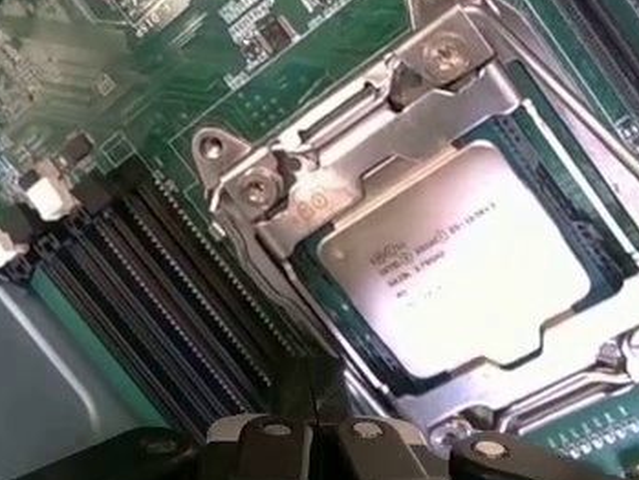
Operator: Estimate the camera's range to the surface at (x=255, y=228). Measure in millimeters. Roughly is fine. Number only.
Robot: 154
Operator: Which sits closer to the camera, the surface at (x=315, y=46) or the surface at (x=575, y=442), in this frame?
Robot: surface at (x=315, y=46)
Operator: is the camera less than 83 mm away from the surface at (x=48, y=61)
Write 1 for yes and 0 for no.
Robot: 0
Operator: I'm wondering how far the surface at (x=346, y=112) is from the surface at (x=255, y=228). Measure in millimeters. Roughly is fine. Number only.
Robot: 32
